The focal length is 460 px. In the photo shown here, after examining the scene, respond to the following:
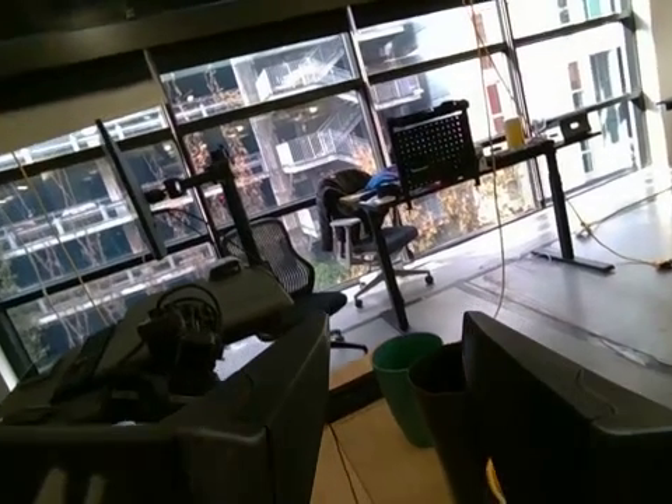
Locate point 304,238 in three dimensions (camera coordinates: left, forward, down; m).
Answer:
(0.280, 4.193, -0.123)

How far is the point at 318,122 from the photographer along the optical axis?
4.138 metres

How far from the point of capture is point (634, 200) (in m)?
4.344

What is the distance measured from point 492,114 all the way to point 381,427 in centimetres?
476.4

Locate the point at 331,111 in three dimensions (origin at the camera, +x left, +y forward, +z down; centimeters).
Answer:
(3.7, 415.9, -129.0)

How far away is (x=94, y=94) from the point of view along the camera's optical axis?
3.481m

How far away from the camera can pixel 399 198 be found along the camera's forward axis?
261.2cm

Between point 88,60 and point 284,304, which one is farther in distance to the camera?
point 88,60

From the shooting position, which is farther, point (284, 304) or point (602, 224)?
point (602, 224)

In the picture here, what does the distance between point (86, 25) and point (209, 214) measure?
1.591 meters

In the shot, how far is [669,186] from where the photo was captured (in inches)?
174.04

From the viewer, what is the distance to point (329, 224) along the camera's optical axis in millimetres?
3788

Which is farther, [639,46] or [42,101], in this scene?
[639,46]

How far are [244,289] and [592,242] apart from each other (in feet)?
10.948

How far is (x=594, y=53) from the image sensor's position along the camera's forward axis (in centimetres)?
495.9

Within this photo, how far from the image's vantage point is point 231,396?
2.57 inches

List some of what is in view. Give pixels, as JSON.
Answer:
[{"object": "green cup", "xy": [402, 375]}]

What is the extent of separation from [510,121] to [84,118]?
3123 millimetres
